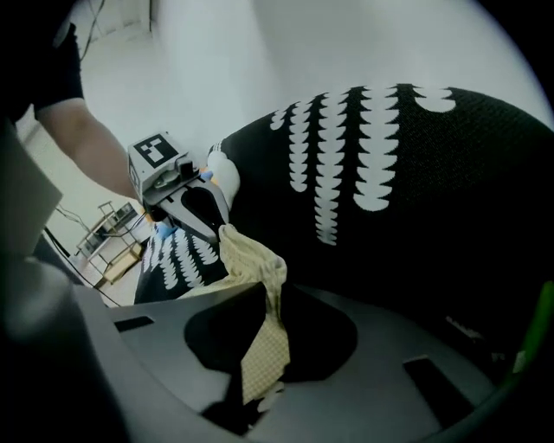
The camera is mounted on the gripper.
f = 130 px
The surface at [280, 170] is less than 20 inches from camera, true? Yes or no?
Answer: Yes.
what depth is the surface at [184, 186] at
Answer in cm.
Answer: 18.1
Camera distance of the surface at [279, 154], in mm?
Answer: 256
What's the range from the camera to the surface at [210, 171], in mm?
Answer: 530
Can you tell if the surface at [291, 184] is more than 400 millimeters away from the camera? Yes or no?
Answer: No.
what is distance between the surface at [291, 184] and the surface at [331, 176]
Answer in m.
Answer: 0.095
